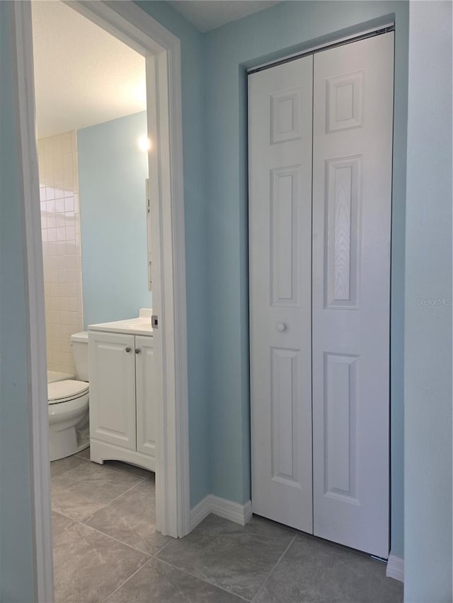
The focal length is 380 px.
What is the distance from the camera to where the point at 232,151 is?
5.85ft

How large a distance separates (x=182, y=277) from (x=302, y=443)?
36.5 inches

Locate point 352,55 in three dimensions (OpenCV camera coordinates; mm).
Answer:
(503, -980, 1530)

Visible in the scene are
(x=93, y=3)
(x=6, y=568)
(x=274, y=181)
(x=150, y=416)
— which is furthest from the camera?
(x=150, y=416)

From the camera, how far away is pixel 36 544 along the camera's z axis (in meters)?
1.11

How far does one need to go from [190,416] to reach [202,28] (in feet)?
5.91

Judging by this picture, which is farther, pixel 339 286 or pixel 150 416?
pixel 150 416

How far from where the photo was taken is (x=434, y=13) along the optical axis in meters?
0.76

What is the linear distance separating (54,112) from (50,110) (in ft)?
0.11

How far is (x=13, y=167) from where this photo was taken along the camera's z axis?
1035 mm

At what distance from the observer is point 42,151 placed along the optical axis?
3197 millimetres

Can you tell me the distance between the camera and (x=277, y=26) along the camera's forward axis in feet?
5.38

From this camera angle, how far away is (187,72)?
1732 millimetres

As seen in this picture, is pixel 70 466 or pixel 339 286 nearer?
pixel 339 286

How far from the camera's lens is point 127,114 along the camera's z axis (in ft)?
8.87

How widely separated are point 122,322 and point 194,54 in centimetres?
162

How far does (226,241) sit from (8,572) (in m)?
1.42

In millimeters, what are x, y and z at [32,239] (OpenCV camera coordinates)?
(-549, -177, 1090)

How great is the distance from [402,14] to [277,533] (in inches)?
86.0

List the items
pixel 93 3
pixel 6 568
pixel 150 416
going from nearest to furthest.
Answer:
pixel 6 568
pixel 93 3
pixel 150 416

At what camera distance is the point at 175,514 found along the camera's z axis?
1.76m

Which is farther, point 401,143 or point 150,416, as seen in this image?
point 150,416

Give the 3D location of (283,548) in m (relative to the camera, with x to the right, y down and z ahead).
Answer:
(0.25, 1.08, 1.67)
